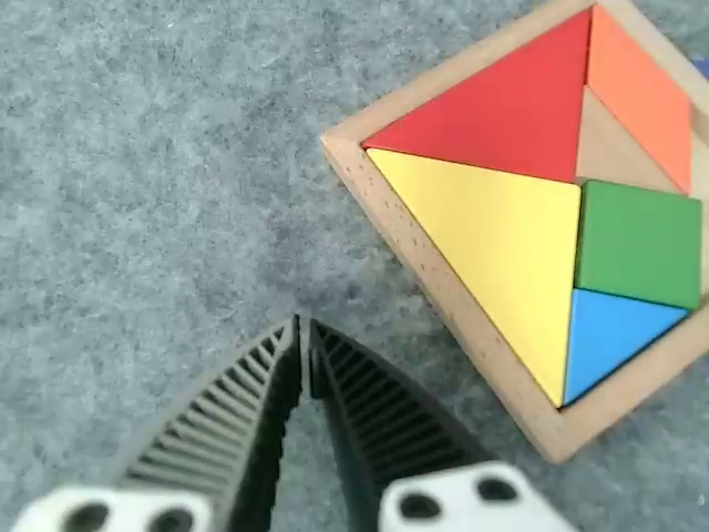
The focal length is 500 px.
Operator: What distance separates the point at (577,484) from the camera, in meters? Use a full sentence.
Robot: Measured from the camera, the point at (577,484) is 0.143 m away.
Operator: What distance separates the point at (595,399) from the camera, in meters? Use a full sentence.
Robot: Measured from the camera, the point at (595,399) is 0.141 m away.
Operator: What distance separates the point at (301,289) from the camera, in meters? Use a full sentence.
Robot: Measured from the camera, the point at (301,289) is 0.158 m away.
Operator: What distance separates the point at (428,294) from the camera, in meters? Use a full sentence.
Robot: Measured from the camera, the point at (428,294) is 0.152 m away.
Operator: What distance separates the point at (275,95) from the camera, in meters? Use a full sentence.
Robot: Measured from the camera, the point at (275,95) is 0.178 m away.
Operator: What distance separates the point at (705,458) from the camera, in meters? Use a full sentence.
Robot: Measured from the camera, the point at (705,458) is 0.145 m away.
